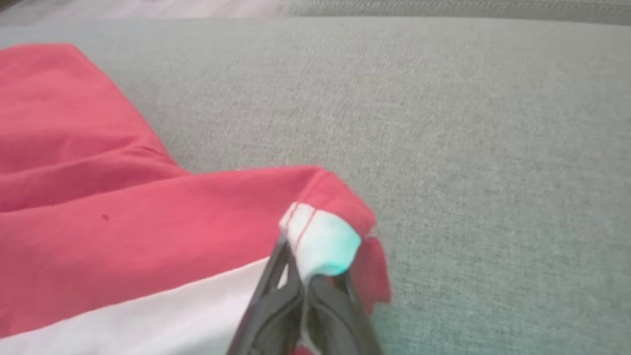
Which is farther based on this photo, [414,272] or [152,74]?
[152,74]

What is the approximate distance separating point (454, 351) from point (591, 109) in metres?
0.16

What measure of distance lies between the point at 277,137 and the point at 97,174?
0.288ft

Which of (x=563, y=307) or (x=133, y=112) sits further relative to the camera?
(x=133, y=112)

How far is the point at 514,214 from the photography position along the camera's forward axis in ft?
0.51

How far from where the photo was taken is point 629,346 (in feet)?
0.38

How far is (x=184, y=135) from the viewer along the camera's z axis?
0.21m

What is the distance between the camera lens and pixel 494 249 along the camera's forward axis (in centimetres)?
14.5

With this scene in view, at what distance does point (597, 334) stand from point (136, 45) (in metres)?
0.35

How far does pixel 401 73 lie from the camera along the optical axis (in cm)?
24.1

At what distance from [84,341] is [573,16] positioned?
51.7 centimetres

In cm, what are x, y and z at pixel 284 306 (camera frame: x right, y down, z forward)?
(-0.6, 2.5, 7.3)

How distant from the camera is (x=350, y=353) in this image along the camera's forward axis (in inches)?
2.48

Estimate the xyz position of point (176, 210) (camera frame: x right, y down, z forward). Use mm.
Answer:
(-46, 11, 124)

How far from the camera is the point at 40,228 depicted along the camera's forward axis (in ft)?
0.41

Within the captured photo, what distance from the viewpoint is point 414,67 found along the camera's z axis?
0.25 metres

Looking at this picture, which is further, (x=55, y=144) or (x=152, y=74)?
(x=152, y=74)
